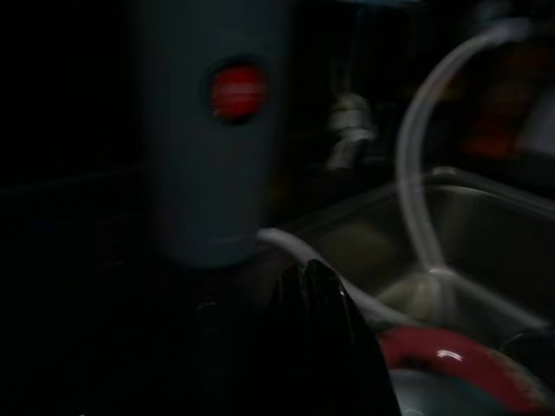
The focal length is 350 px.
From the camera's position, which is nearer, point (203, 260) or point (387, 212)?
point (203, 260)

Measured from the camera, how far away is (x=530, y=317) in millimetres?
560

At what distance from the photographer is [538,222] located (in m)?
0.541

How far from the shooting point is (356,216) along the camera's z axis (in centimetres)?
45.9

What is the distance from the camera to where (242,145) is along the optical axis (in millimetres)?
267

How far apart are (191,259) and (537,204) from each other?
53.3 centimetres

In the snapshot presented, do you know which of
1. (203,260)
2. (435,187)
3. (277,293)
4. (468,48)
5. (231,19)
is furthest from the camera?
(435,187)

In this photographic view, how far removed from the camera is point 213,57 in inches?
8.84

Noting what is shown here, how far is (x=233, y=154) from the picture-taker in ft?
0.874

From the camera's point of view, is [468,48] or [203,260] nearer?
[203,260]

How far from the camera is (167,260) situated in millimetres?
300

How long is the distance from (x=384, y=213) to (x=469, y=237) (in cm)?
21.8

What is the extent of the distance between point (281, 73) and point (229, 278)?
0.176 m

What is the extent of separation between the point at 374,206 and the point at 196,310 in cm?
30.4

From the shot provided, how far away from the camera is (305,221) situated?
0.419 m

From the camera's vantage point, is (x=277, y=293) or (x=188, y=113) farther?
(x=188, y=113)

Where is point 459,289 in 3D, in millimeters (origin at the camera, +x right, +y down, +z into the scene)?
(314, 142, 615)

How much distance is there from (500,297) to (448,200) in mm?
188

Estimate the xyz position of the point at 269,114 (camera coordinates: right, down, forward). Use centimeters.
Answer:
(-0.9, -7.2, 26.9)

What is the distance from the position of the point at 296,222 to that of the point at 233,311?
177mm

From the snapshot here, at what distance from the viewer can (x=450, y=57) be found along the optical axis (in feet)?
1.275

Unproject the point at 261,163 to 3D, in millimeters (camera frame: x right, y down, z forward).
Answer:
(-16, -38, 291)

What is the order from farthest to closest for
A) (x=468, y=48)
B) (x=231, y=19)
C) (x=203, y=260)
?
(x=468, y=48) > (x=203, y=260) > (x=231, y=19)
